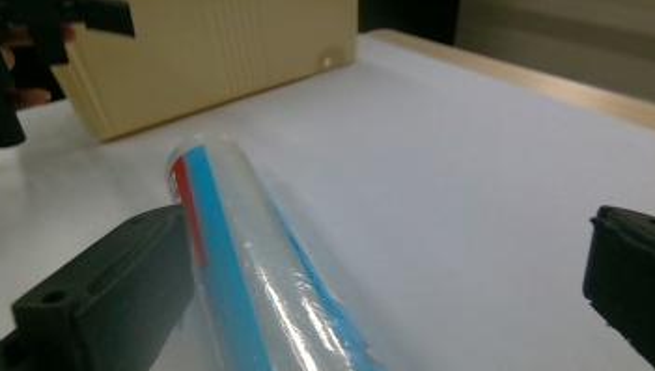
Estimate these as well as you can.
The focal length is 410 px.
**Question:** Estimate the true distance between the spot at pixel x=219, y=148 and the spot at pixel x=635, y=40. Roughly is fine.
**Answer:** about 1510mm

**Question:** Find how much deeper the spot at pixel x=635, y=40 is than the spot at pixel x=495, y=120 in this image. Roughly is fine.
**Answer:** about 869mm

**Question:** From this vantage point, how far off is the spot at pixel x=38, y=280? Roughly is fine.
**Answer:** about 271mm

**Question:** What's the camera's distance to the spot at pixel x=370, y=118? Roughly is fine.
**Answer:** about 409mm

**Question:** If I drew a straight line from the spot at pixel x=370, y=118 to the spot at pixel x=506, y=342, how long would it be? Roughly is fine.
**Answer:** about 262mm

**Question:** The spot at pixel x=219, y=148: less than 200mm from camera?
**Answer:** no

